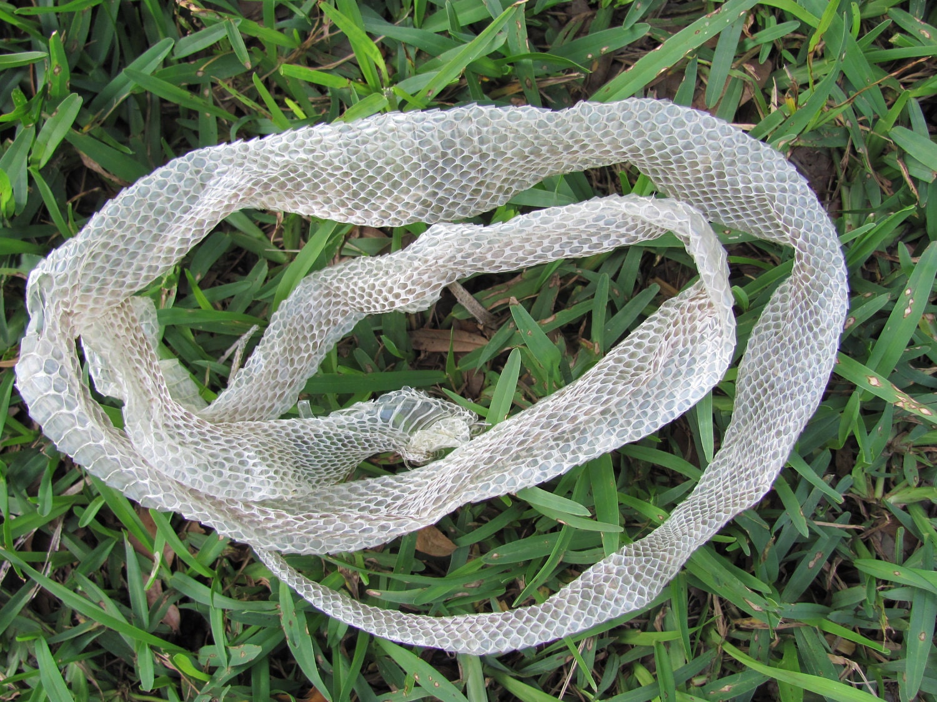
width (the brown leaf at 444,340) = 7mm
width (the snake skin loop at 325,307) = 157mm
max dimension of the snake skin loop at 325,307 = 241mm
the brown leaf at 444,340 longest visible dimension = 25mm
